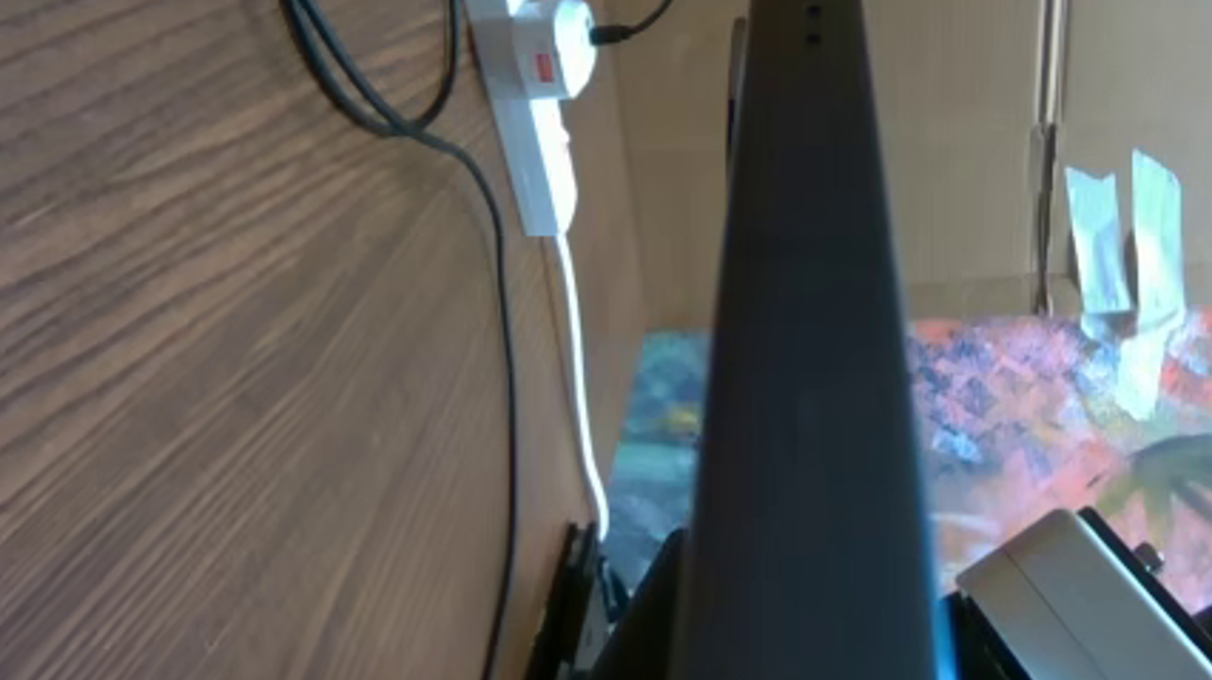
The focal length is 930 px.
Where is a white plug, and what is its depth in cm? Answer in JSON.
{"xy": [536, 49], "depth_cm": 50.5}
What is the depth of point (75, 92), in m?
0.221
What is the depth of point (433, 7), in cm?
45.7
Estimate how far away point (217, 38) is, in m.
0.279
